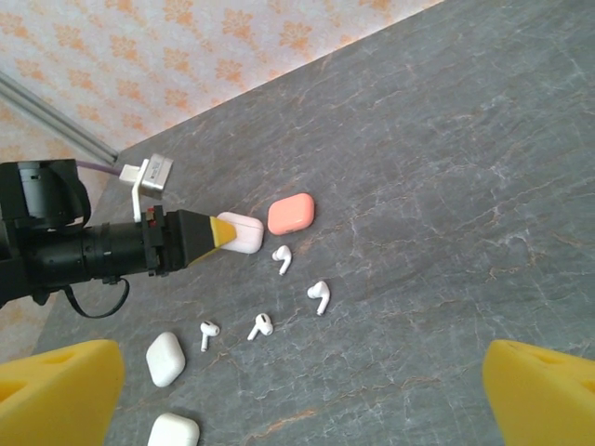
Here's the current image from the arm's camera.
the surface at (251, 347) compared to the surface at (57, 227), nearer:
The surface at (57, 227).
camera range to the surface at (558, 407):
7 cm.
the surface at (260, 241) depth (from camera):
44 cm.
